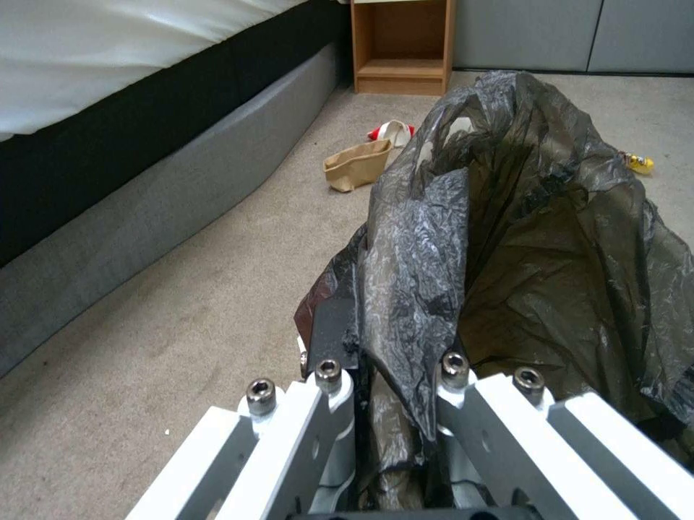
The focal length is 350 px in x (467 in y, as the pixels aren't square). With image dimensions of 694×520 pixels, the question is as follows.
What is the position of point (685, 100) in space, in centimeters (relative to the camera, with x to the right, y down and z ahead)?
(113.2, -40.7, 116.0)

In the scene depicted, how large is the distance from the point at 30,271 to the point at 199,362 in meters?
0.317

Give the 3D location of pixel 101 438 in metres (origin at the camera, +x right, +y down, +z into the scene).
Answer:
(-0.362, 0.196, 0.520)

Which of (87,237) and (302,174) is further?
(302,174)

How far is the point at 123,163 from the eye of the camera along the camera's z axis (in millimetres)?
690

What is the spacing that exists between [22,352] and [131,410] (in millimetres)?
261

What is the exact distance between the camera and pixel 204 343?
63.2 centimetres

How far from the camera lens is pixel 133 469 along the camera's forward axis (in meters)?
0.483

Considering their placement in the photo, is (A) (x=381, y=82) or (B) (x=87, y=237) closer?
(B) (x=87, y=237)

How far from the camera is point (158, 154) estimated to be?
2.469 ft

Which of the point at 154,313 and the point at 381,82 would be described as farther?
the point at 381,82

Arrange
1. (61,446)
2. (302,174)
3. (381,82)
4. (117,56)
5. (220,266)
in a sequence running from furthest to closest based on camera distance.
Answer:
(381,82)
(302,174)
(220,266)
(117,56)
(61,446)

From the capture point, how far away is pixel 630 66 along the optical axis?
4.386ft

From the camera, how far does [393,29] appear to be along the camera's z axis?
1525 millimetres

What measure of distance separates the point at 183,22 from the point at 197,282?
1.368 ft

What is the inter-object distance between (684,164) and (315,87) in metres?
1.081

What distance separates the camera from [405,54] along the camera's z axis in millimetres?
1545

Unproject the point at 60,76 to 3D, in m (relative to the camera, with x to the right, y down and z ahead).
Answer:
(-0.446, -0.219, 0.547)

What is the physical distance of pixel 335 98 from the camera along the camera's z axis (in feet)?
4.661

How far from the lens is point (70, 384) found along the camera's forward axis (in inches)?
23.18

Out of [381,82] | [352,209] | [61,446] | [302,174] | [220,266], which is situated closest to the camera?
[61,446]

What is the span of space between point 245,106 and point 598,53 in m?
1.353

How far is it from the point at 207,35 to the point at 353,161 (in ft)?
1.375
